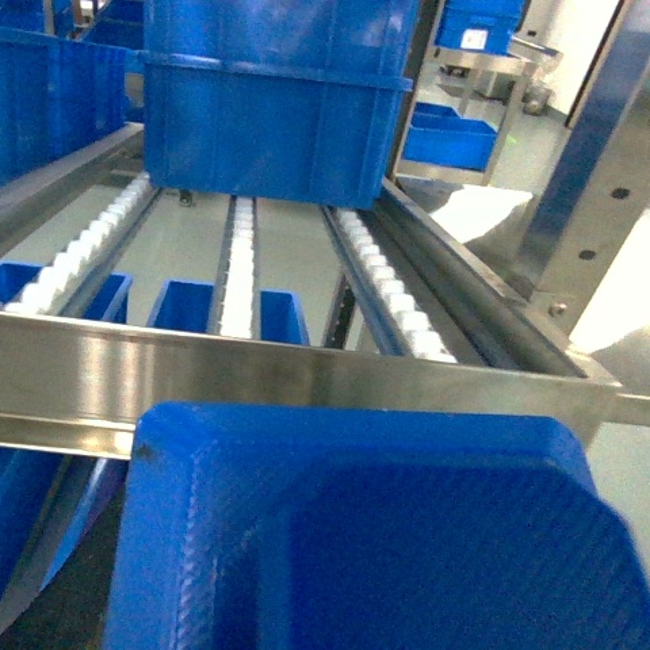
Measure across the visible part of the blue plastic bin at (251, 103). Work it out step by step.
Actual size ≈ 31.5 cm
Edges: (146, 103), (398, 103)
Size in pixels = 398 - 146 = 252 px
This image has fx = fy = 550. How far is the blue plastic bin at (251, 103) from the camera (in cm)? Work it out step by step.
Distance = focal length * actual size / size in pixels = 550 * 31.5 / 252 = 68.8 cm
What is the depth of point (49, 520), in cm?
85.0
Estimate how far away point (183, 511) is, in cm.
6.5
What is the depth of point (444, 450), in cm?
6.9
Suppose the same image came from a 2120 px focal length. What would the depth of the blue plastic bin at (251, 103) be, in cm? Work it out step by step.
Distance = focal length * actual size / size in pixels = 2120 * 31.5 / 252 = 265.0 cm
